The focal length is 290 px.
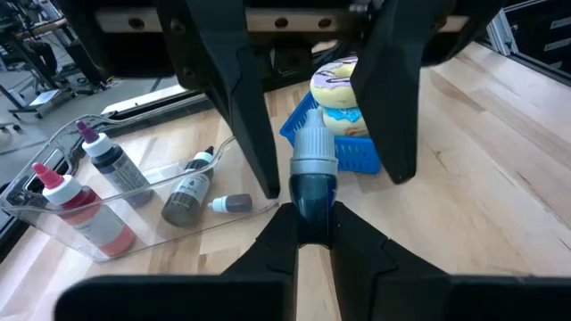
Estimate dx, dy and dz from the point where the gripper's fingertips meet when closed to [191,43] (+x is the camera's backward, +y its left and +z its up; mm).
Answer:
(-3, 48, 66)

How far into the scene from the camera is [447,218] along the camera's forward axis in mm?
250

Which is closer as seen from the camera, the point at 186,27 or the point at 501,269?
the point at 186,27

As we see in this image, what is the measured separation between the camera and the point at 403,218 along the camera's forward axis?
263 mm

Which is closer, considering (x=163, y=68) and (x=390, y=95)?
(x=390, y=95)

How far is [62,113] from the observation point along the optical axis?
3.401 metres

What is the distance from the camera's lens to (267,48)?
14.8 cm

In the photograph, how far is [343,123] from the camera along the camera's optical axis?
0.981 ft

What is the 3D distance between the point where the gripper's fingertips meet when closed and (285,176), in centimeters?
23.5

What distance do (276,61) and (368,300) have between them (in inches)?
4.78

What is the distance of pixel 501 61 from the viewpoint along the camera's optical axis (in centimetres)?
41.4

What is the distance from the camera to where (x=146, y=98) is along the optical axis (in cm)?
64.4

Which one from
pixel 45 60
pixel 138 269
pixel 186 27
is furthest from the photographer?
pixel 45 60

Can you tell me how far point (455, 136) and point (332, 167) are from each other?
28.7cm

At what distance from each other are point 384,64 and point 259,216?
8.96 inches

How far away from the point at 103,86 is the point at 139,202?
4.235 metres

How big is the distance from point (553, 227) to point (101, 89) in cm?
443.3

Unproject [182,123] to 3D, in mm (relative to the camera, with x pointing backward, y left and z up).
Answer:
(-523, 192, 72)

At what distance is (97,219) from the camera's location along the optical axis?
26.7 centimetres

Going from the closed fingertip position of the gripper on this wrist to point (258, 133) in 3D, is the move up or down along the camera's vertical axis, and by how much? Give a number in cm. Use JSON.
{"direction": "up", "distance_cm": 2.9}

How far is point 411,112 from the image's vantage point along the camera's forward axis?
0.343 feet

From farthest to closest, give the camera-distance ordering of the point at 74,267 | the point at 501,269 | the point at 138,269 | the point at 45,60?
the point at 45,60 > the point at 74,267 > the point at 138,269 > the point at 501,269

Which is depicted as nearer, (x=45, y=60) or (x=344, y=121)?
(x=344, y=121)

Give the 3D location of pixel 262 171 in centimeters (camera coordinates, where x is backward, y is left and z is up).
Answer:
(-9.2, 0.8, -0.3)

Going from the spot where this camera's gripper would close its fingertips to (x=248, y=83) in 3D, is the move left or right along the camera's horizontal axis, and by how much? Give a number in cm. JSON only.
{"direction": "left", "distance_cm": 2.3}

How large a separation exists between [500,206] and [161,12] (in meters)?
0.284

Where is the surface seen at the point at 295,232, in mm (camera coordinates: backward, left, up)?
(-80, -2, -19)
